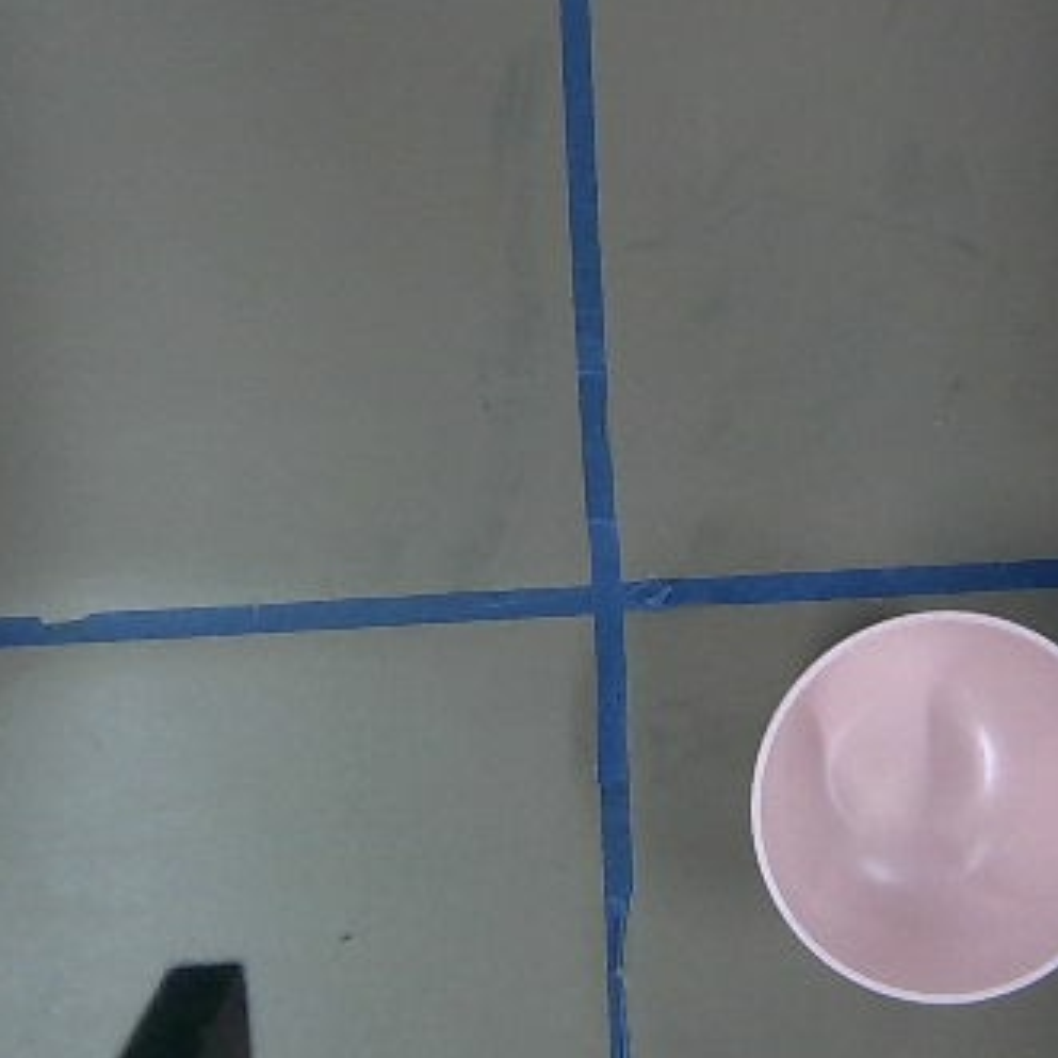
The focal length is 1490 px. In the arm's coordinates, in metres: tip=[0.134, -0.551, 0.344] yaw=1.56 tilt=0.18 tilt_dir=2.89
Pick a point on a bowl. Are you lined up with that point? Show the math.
Bowl: at (947, 800)
Spot straight below the gripper: (586, 692)
Offset right in the picture ≈ 0.122 m
Offset up in the picture ≈ -0.040 m
Picture right, in the arm's axes = (cos(yaw), sin(yaw)) = (cos(1.56), sin(1.56)) = (0.011, 1.000)
Picture up, in the arm's axes = (-sin(yaw), cos(yaw)) = (-1.000, 0.011)
Move = offset right · picture right + offset up · picture up = 0.122 · (0.011, 1.000) + (-0.040) · (-1.000, 0.011) = (0.041, 0.122) m
Goal = tip + move = (0.134, -0.551) + (0.041, 0.122) = (0.175, -0.429) m
Length of the move = √(0.041² + 0.122²) = 0.129 m
Lined up (within 0.02 m)? 0.129 ≥ 0.02, so no
